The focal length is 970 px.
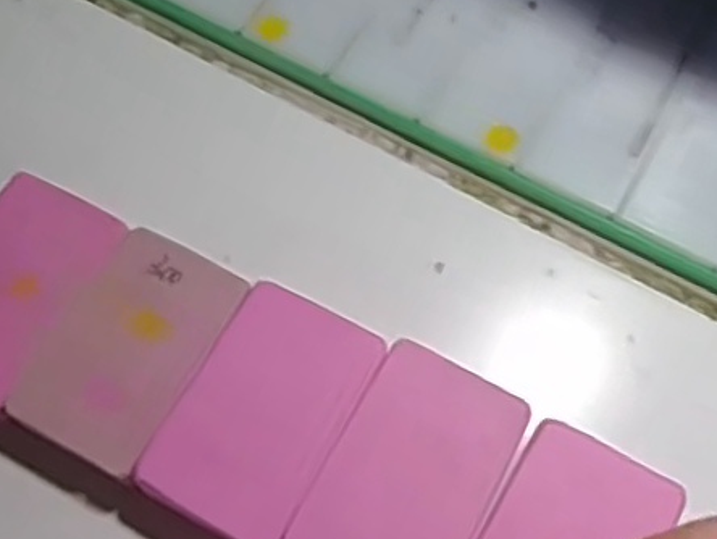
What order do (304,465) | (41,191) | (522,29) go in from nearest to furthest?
(304,465) → (41,191) → (522,29)

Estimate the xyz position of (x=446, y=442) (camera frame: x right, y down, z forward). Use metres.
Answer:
(0.025, 0.050, 0.280)

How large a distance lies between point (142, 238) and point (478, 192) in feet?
0.382

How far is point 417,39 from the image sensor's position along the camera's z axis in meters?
0.355

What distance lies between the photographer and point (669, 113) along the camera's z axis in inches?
13.43

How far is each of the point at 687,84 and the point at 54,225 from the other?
22.6cm

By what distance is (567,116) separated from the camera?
1.119 ft

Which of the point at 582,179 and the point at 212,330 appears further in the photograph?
the point at 582,179

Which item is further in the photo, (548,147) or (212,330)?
(548,147)

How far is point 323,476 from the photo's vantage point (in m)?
0.278

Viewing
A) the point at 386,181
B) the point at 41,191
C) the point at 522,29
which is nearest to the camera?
the point at 41,191

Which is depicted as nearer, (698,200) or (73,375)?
(73,375)

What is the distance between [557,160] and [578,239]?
2.9 centimetres

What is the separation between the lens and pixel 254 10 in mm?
362

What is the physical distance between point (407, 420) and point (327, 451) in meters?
0.025

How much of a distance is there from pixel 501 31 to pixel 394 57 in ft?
0.136

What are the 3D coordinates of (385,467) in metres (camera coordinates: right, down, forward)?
(0.008, 0.057, 0.278)

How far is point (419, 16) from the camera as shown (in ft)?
1.179

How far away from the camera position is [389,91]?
347mm

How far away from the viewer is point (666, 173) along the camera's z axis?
331mm

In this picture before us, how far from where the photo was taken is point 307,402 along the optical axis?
0.944ft

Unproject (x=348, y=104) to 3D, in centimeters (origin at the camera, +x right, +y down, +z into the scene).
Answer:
(-0.4, -6.0, 35.0)

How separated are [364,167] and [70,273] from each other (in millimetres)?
221
